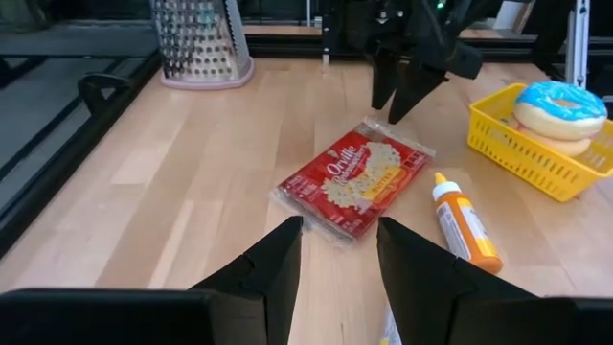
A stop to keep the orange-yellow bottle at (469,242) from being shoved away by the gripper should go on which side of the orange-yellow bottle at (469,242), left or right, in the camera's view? Right
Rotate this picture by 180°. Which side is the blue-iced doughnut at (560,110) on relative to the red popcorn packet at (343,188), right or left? Left
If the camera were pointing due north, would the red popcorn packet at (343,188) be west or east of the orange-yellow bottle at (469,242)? West
